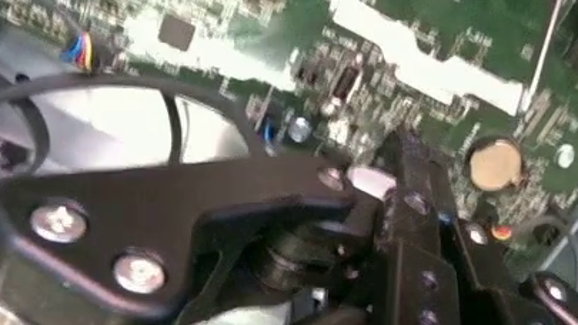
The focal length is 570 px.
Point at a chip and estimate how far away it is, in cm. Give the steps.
Pixel: (176, 32)
Endpoints: (160, 25), (191, 39)
Span in the image = sqrt((191 - 160)^2 + (39 - 25)^2) = 34 px
Physical span: about 1.1 cm
Depth = focal length * physical span / span in the image = 570 * 1.1 / 34 = 18.4 cm
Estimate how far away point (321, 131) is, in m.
0.210
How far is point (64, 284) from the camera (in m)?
0.063
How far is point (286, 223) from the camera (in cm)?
10.4
